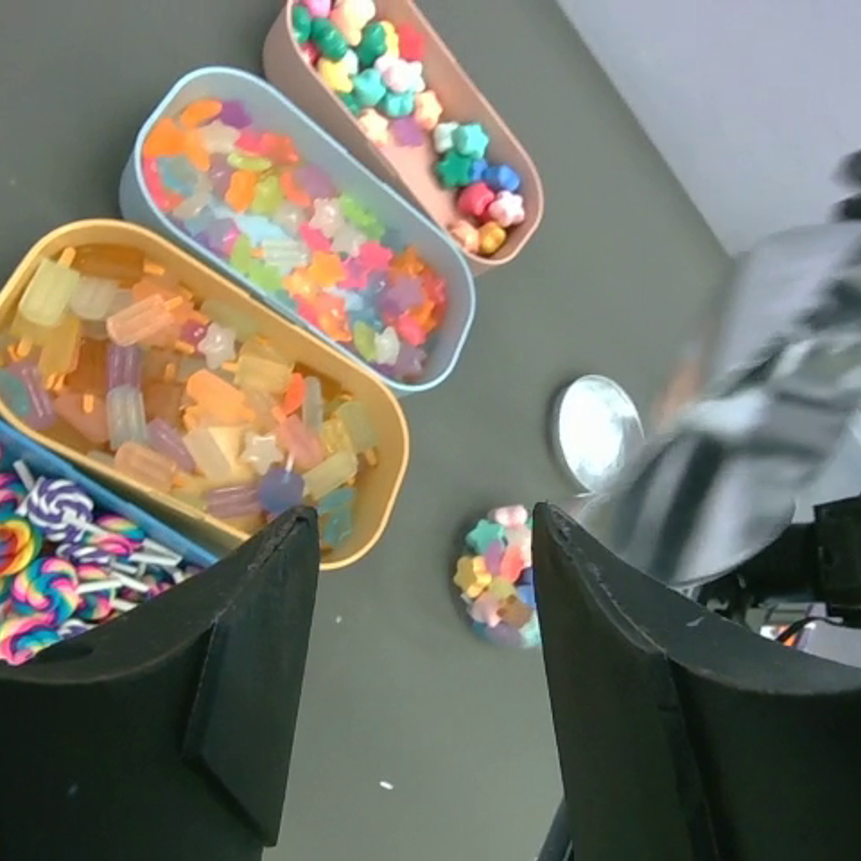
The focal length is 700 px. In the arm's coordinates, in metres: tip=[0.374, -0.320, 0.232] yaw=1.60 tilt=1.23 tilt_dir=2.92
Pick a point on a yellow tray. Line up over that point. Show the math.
Yellow tray: pixel (379, 483)
Spot straight below the gripper: (168, 582)
Error right in the image ~ 0.093 m
Error up in the image ~ 0.051 m
Image right, in the arm's axes = (cos(yaw), sin(yaw)) = (cos(1.60), sin(1.60)) = (-0.029, 1.000)
Image up, in the arm's axes = (-sin(yaw), cos(yaw)) = (-1.000, -0.029)
Move = error right * image right + error up * image up = 0.093 * (-0.029, 1.000) + 0.051 * (-1.000, -0.029) = (-0.054, 0.092) m
New position = tip + move = (0.374, -0.320) + (-0.054, 0.092) = (0.320, -0.228) m
Length of the move = sqrt((-0.054)**2 + 0.092**2) = 0.107 m
Lined up already (within 0.02 m)? 0.107 >= 0.02, so no
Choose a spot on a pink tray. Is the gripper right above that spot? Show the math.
Pink tray: pixel (291, 63)
Spot straight below the gripper: (168, 582)
Error right in the image ~ 0.026 m
Error up in the image ~ 0.266 m
Image right, in the arm's axes = (cos(yaw), sin(yaw)) = (cos(1.60), sin(1.60)) = (-0.029, 1.000)
Image up, in the arm's axes = (-sin(yaw), cos(yaw)) = (-1.000, -0.029)
Move = error right * image right + error up * image up = 0.026 * (-0.029, 1.000) + 0.266 * (-1.000, -0.029) = (-0.267, 0.018) m
New position = tip + move = (0.374, -0.320) + (-0.267, 0.018) = (0.107, -0.302) m
Length of the move = sqrt((-0.267)**2 + 0.018**2) = 0.268 m
Lined up (within 0.02 m)? 0.268 >= 0.02, so no
